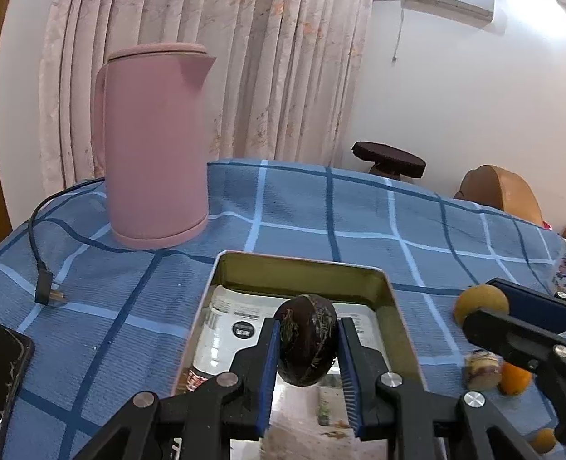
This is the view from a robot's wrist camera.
Which is nearer to the camera, would you say: the point at (413,330) or the point at (308,321)?
The point at (308,321).

How far does the camera sit from the point at (351,390)?
About 7.5 cm.

Looking at this photo, what's the depth of the point at (172,171)?
About 28.4 cm.

Looking at this photo, what's the depth of the point at (308,357)?
About 10.4 cm.

Which of the point at (111,190) and the point at (459,388) is at the greater distance from the camera?
The point at (111,190).

How far is the point at (172,171) away from the point at (308,357)?
About 25.1 cm.

Tell me how far it is between the point at (351,390) and the point at (413,330).
About 20.2 cm.

